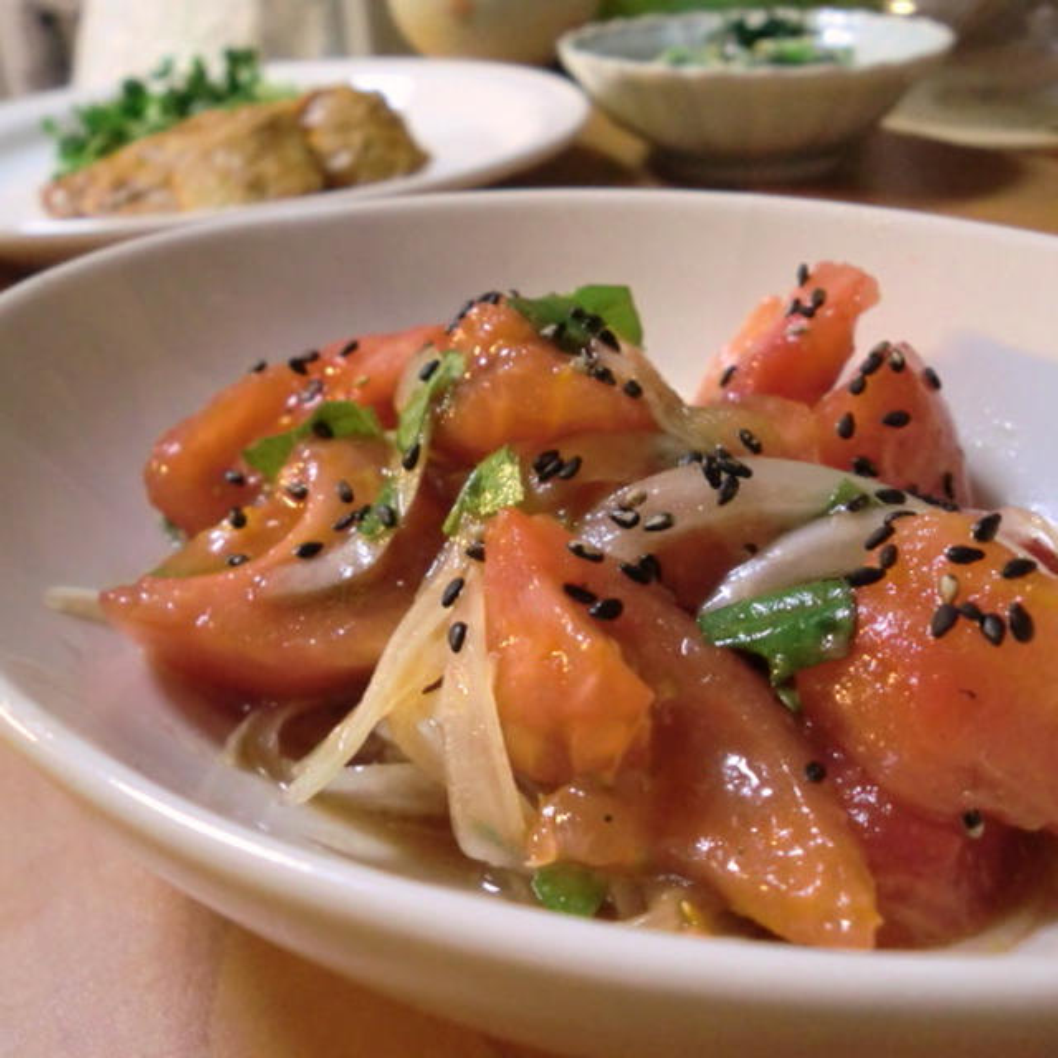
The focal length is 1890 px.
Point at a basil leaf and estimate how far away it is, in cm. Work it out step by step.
Position in the image: (787, 627)
Opposite edges: (705, 635), (855, 619)
Size in pixels = sqrt((855 - 705)^2 + (635 - 619)^2) = 151 px
True size ≈ 2.1 cm
Depth = focal length * true size / size in pixels = 1890 * 2.1 / 151 = 26.3 cm
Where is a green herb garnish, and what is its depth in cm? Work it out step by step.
Position in the image: (156, 108)
Opposite edges: (57, 144), (258, 68)
Size in pixels = sqrt((258 - 57)^2 + (144 - 68)^2) = 215 px
True size ≈ 6.9 cm
Depth = focal length * true size / size in pixels = 1890 * 6.9 / 215 = 60.7 cm
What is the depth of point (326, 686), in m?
0.290
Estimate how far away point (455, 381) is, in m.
0.290
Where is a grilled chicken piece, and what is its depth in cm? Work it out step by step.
Position in the image: (243, 156)
Opposite edges: (42, 192), (405, 129)
Size in pixels = sqrt((405 - 42)^2 + (192 - 129)^2) = 368 px
True size ≈ 10.1 cm
Depth = focal length * true size / size in pixels = 1890 * 10.1 / 368 = 51.9 cm
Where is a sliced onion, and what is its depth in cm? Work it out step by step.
Position in the image: (480, 746)
Opposite edges: (470, 571), (493, 865)
Size in pixels = sqrt((493 - 470)^2 + (865 - 571)^2) = 295 px
True size ≈ 4.1 cm
Depth = focal length * true size / size in pixels = 1890 * 4.1 / 295 = 26.3 cm
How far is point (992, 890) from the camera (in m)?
0.264
